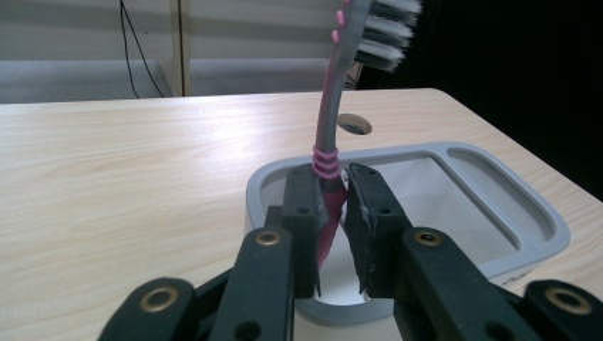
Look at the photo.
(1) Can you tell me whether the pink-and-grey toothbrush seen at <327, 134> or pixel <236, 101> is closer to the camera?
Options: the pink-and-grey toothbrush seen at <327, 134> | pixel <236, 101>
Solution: the pink-and-grey toothbrush seen at <327, 134>
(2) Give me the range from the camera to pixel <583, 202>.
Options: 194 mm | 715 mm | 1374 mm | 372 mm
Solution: 372 mm
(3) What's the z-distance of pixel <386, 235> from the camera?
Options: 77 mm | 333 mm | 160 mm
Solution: 77 mm
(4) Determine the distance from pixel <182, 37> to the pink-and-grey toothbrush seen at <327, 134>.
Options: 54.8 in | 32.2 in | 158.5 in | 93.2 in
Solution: 54.8 in
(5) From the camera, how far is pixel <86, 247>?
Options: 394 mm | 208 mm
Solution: 208 mm
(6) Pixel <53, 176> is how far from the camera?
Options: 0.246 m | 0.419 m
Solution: 0.246 m
